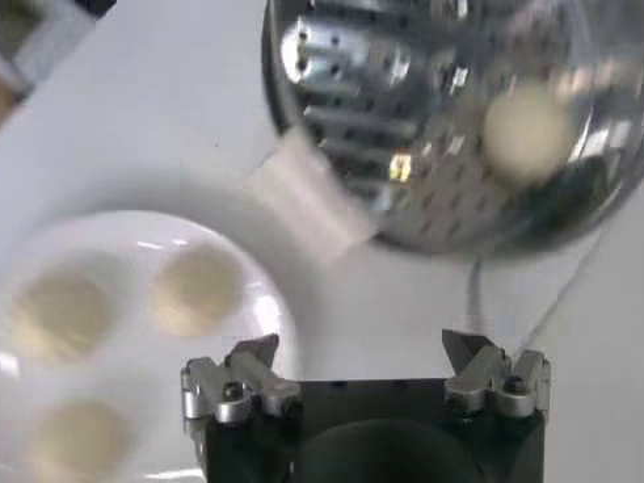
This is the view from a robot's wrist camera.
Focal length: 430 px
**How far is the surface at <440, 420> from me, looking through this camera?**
14.3 centimeters.

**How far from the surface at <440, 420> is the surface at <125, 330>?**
approx 39.0 centimeters

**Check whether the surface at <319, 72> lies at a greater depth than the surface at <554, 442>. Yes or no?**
no

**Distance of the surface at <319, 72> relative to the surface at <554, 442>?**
It's about 52.5 centimeters.

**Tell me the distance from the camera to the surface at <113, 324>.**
Approximately 44.7 centimeters.

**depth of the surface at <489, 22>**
Looks like 34.9 centimeters.

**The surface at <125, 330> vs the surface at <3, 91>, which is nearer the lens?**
It's the surface at <125, 330>.

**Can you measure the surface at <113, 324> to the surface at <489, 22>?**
About 44.8 centimeters, straight-line.

